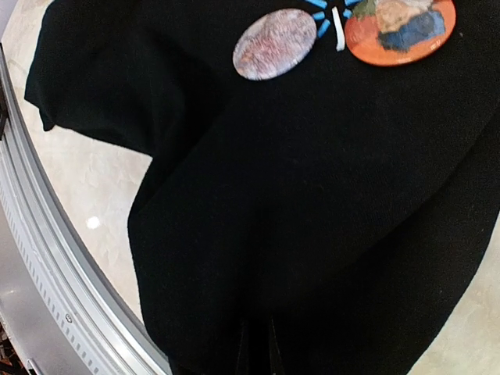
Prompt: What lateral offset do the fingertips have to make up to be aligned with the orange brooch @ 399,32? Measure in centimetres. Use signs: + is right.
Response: 5.3

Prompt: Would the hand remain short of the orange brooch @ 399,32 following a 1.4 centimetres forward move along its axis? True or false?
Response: true

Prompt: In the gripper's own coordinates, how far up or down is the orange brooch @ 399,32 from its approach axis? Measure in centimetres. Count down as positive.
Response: -10.7

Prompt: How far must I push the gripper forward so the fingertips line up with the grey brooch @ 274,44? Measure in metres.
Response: 0.066

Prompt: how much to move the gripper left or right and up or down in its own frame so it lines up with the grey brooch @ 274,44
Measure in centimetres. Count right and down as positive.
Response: 1.0, -10.1

